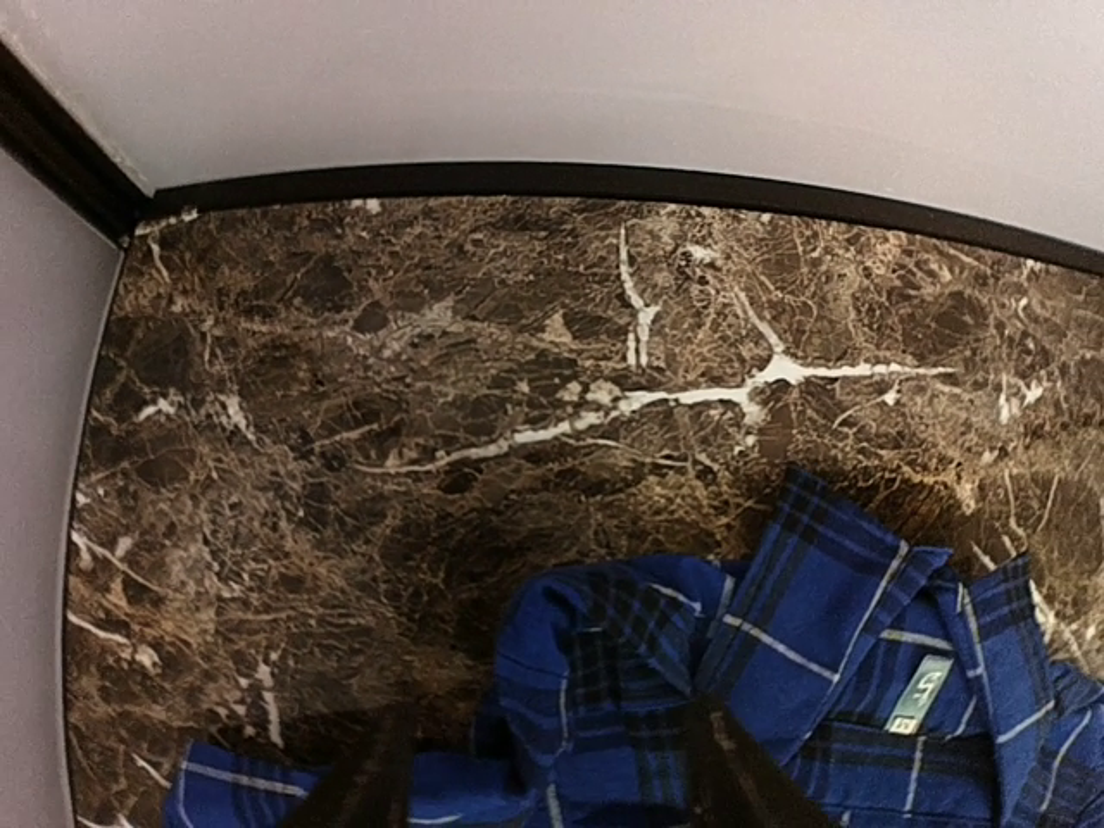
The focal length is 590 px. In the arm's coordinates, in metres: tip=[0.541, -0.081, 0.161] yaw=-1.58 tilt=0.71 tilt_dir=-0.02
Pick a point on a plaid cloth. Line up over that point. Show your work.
Plaid cloth: at (815, 633)
Where the gripper would land: (547, 678)
Gap right in the image ≈ 0.099 m
Gap up in the image ≈ 0.002 m
Image right, in the arm's axes = (cos(yaw), sin(yaw)) = (cos(-1.58), sin(-1.58)) = (-0.009, -1.000)
Image up, in the arm's axes = (-sin(yaw), cos(yaw)) = (1.000, -0.009)
Move = gap right × image right + gap up × image up = 0.099 × (-0.009, -1.000) + 0.002 × (1.000, -0.009) = (0.001, -0.099) m
New position = tip + move = (0.541, -0.081) + (0.001, -0.099) = (0.542, -0.180) m
Length of the move = √(0.001² + (-0.099)²) = 0.099 m
Lined up before moving (within 0.02 m)? 0.099 ≥ 0.02, so no
